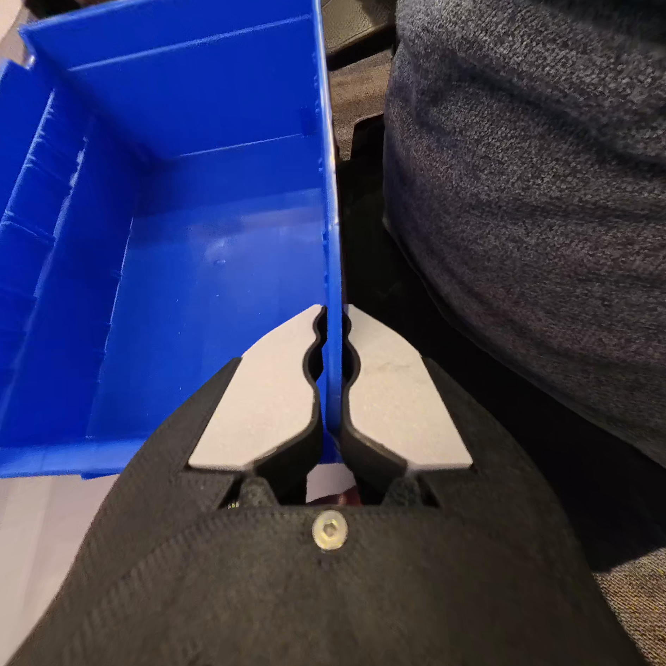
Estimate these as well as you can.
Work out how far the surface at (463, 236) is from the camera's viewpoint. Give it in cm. 16.3 centimeters.
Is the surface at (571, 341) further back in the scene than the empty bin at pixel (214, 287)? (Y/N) N.
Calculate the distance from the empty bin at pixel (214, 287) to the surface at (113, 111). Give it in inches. 6.9 inches.
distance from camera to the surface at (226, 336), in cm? 21.3 centimeters.
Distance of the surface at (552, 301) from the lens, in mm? 140 millimeters.
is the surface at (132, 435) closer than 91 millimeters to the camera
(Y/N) N.
